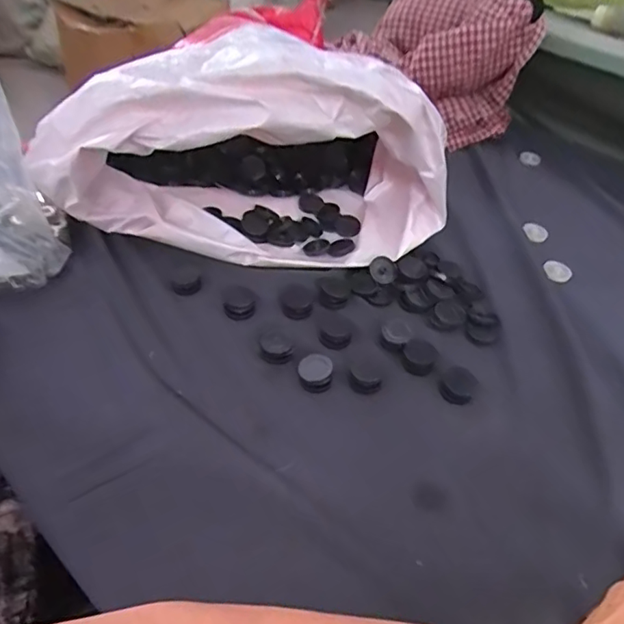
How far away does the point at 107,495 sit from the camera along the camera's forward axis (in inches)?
16.59

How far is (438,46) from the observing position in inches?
31.63

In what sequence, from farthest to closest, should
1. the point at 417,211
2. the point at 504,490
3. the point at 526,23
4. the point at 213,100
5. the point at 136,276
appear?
the point at 526,23, the point at 417,211, the point at 136,276, the point at 213,100, the point at 504,490

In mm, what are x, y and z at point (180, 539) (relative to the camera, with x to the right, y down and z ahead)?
(-102, 176, 416)

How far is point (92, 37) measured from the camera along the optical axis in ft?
4.98

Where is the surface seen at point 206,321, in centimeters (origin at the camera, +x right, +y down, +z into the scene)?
(-10.9, 1.0, 55.4)

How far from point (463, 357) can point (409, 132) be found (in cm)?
24.7

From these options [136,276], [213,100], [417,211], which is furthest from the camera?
[417,211]

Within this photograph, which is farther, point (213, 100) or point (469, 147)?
point (469, 147)

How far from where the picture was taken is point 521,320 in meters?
0.60

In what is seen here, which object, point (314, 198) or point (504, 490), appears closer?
point (504, 490)

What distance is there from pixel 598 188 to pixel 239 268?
64.6 centimetres

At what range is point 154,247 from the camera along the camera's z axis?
1.953ft

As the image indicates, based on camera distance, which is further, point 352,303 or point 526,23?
point 526,23

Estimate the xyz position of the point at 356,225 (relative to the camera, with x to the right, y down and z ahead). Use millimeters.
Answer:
(59, -113, 701)

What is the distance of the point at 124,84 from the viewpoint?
52.9cm

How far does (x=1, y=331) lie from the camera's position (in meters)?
0.55

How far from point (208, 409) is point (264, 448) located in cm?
6.7

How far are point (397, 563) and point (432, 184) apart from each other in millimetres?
416

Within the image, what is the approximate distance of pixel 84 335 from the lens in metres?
0.53

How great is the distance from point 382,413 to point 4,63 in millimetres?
2096

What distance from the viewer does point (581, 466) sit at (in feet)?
1.57

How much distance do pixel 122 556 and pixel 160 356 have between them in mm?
180
